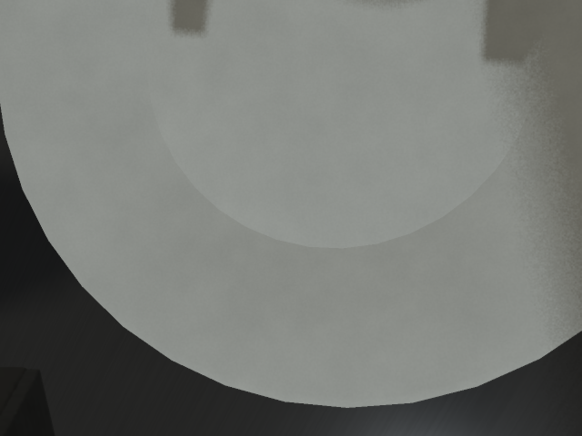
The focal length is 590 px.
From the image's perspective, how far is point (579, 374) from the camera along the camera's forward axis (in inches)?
7.62

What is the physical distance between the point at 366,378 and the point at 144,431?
0.296ft

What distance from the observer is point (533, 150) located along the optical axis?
187 millimetres

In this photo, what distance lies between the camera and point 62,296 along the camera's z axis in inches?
8.76

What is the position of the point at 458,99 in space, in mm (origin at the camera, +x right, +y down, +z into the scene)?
(54, -38, 192)

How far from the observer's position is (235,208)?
0.675 feet

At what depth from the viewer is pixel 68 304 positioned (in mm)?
222

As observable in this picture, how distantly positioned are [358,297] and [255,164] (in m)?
0.057

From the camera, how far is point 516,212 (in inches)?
7.34

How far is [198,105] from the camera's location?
0.206 m

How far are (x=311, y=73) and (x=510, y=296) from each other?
0.096 meters

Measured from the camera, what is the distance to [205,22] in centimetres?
20.4

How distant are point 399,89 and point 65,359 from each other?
0.158 meters

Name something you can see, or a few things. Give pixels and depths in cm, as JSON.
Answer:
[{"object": "plate", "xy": [340, 179], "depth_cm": 19.9}]

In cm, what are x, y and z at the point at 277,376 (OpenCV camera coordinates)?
(-0.4, 5.1, 19.1)
